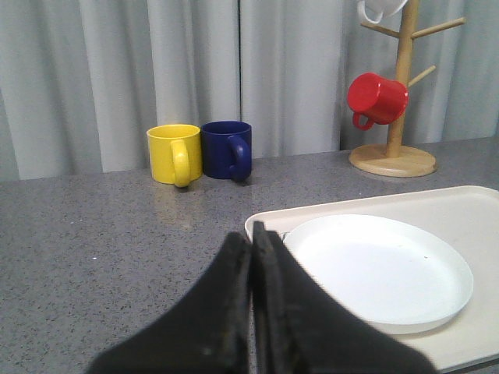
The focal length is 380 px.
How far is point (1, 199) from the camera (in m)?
0.588
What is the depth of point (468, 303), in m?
0.359
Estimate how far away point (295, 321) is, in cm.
6.9
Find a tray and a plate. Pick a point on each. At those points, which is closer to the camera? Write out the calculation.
Tray: pixel (460, 214), depth ≈ 51.6 cm
Plate: pixel (387, 269), depth ≈ 40.8 cm
Depths: 40.8 < 51.6
Closer to the camera: plate
